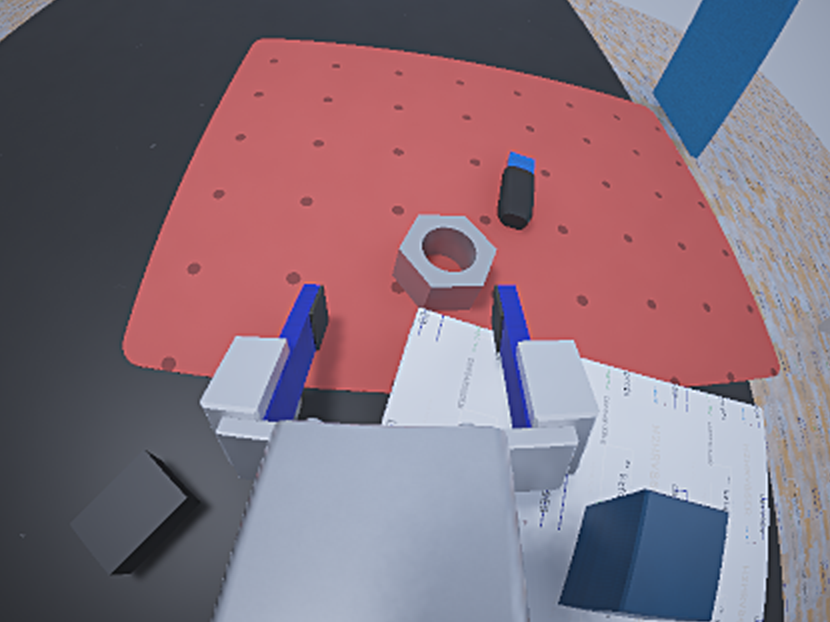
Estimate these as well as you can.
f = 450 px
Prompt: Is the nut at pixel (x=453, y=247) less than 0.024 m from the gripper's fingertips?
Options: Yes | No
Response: No

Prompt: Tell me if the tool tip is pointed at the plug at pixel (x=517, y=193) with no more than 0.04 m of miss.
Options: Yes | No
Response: No

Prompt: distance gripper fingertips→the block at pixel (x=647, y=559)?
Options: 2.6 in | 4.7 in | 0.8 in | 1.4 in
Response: 4.7 in

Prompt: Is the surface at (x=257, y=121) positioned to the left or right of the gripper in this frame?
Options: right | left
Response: left

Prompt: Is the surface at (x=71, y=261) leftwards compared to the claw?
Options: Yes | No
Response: Yes

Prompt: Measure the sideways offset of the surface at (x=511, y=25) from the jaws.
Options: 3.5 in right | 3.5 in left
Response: 3.5 in right

